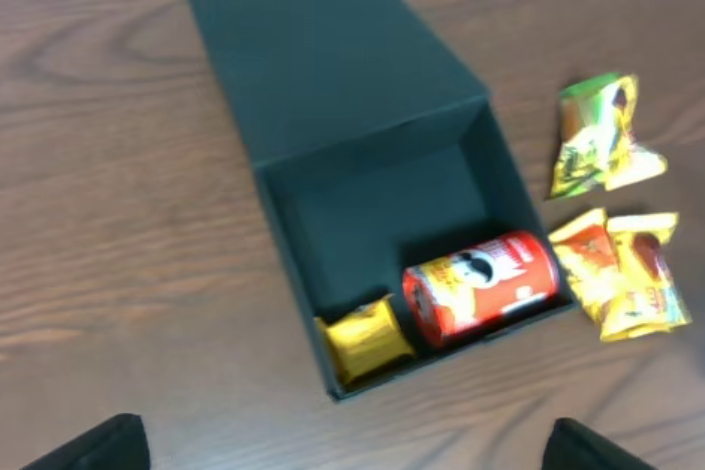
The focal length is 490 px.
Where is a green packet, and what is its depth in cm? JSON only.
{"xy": [602, 157], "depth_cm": 44.1}
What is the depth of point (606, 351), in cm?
44.4
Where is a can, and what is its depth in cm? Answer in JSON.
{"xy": [479, 283], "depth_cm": 37.0}
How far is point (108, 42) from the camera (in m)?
0.451
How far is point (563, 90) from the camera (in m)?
0.483
